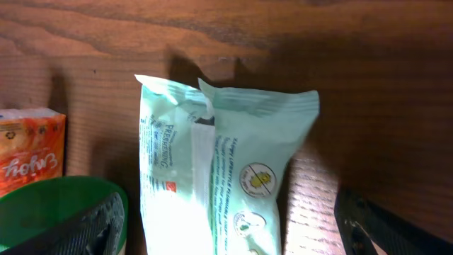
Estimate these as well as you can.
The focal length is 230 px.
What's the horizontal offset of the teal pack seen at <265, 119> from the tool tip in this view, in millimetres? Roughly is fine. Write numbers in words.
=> right fifteen millimetres
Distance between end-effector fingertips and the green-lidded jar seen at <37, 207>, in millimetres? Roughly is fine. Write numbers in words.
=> one hundred three millimetres
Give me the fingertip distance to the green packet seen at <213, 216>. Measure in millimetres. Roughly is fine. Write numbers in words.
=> five millimetres
